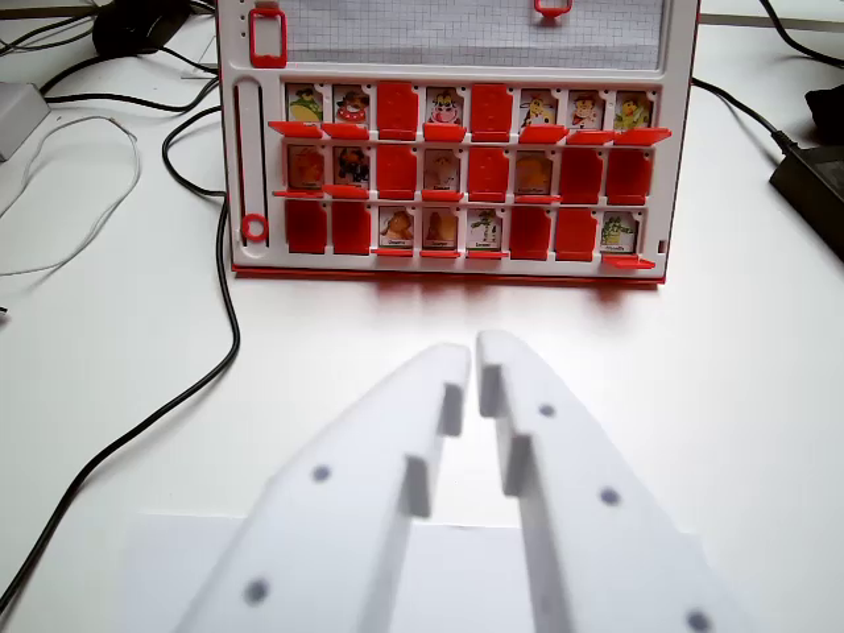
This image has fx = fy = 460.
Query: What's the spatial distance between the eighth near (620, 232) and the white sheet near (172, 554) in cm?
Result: 33.2
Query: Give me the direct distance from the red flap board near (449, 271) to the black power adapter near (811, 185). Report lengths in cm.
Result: 29.7
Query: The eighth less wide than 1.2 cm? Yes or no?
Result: no
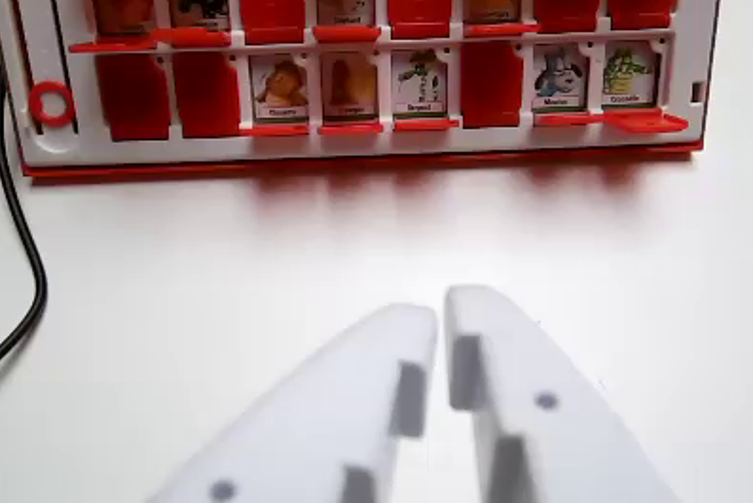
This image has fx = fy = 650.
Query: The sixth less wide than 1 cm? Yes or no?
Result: no
